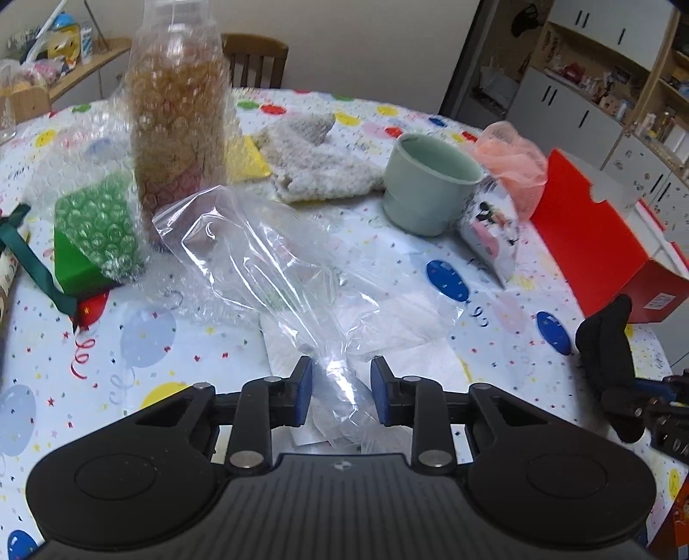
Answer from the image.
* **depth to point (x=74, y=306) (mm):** 163
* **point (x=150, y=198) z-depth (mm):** 179
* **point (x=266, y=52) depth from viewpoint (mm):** 811
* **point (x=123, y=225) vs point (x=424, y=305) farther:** point (x=424, y=305)
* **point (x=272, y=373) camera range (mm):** 179
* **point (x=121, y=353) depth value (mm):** 163
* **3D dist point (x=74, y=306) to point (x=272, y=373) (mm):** 147
